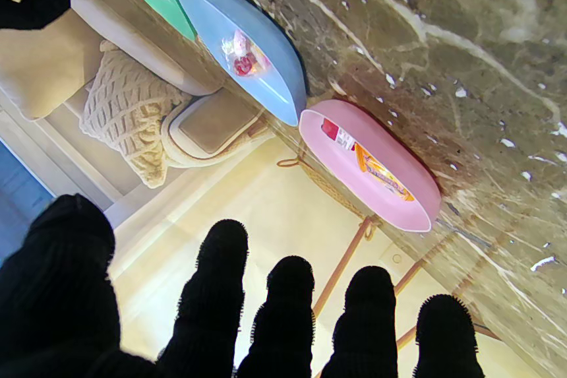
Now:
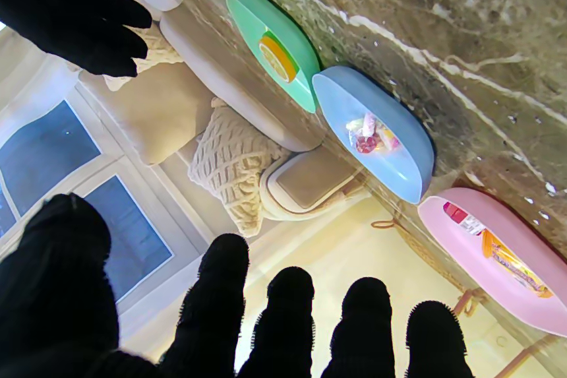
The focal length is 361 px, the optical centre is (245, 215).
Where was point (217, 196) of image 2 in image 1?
[116, 148]
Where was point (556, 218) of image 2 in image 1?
[402, 113]
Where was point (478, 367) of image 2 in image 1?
hidden
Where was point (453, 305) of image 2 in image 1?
[355, 232]
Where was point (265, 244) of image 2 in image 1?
[173, 193]
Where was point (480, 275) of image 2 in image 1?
[363, 192]
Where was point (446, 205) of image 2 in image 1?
[320, 123]
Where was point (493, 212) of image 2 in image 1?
[353, 118]
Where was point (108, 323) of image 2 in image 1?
on the gripper
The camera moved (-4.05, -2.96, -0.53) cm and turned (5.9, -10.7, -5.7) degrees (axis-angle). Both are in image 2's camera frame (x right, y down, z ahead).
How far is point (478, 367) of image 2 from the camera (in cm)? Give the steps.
Same point in image 1: hidden, so can't triangulate
Depth ≈ 51.5 cm
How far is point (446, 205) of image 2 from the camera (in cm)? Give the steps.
Same point in image 1: (320, 123)
Lens distortion: small
Without the rotation = (320, 123) rotated by (-5.9, 10.7, 5.7) degrees = (399, 169)
Disparity in x = 399 - 446 = -47 px
Pixels from centre = 399 - 245 = 154 px
Depth = (focal length × move right - pixels from centre × move ahead) / disparity = (361 × (-4.05) - 154 × (-0.53)) / (-47) = (-1462.05 - (-81.62)) / (-47) = -1380.43 / (-47) = 29.4 cm
